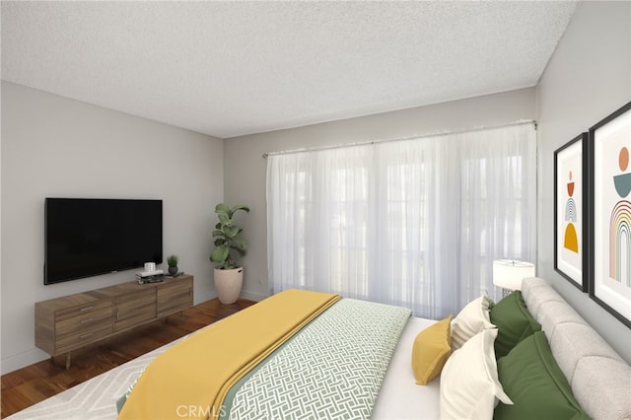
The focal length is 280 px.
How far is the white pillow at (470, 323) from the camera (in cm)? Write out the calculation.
Edge pixels: (485, 295), (452, 351)
Physical span: about 41.0 cm
Span in pixels = sqrt((485 - 452)^2 + (351 - 295)^2) = 65 px
Distance = focal length * physical span / span in pixels = 280 * 41.0 / 65 = 176.6 cm
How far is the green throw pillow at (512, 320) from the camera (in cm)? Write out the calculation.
Edge pixels: (495, 352), (540, 325)
Physical span: about 29.6 cm
Span in pixels = sqrt((540 - 495)^2 + (352 - 325)^2) = 52 px
Distance = focal length * physical span / span in pixels = 280 * 29.6 / 52 = 159.4 cm
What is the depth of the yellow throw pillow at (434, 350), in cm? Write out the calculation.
Edge pixels: (451, 316), (416, 384)
Physical span: about 43.6 cm
Span in pixels = sqrt((451 - 416)^2 + (384 - 316)^2) = 76 px
Distance = focal length * physical span / span in pixels = 280 * 43.6 / 76 = 160.6 cm
